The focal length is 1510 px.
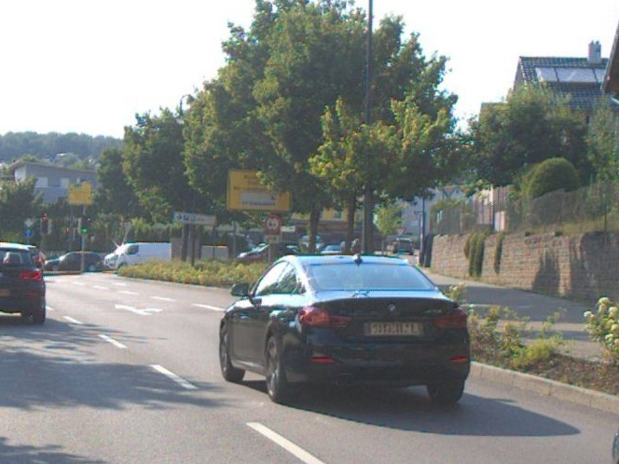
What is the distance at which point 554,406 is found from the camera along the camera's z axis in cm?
1471

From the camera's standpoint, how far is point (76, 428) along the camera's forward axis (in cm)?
1213

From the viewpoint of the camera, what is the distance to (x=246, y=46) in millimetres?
47241

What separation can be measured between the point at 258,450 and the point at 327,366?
2371 mm

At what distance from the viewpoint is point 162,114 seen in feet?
223

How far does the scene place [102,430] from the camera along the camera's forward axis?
12.1 m

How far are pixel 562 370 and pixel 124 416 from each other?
554cm

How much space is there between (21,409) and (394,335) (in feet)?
11.2

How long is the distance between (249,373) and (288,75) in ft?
65.3

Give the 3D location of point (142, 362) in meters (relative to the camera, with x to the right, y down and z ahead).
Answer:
(-2.10, 1.58, 18.84)

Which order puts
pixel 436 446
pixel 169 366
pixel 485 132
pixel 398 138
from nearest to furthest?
1. pixel 436 446
2. pixel 169 366
3. pixel 398 138
4. pixel 485 132

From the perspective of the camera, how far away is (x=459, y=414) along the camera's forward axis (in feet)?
45.6

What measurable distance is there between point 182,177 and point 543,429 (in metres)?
53.4

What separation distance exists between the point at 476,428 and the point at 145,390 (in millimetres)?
3863

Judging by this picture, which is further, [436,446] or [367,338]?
[367,338]

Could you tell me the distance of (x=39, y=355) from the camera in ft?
65.4

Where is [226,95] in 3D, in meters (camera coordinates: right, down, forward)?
(-2.59, -4.08, 47.32)

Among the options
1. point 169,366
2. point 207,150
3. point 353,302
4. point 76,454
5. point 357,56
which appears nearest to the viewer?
point 76,454

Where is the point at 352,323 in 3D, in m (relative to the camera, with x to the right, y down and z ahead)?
(0.38, 0.78, 13.54)

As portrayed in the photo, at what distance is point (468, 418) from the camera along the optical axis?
44.4ft

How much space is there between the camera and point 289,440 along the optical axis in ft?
38.6

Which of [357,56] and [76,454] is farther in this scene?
[357,56]
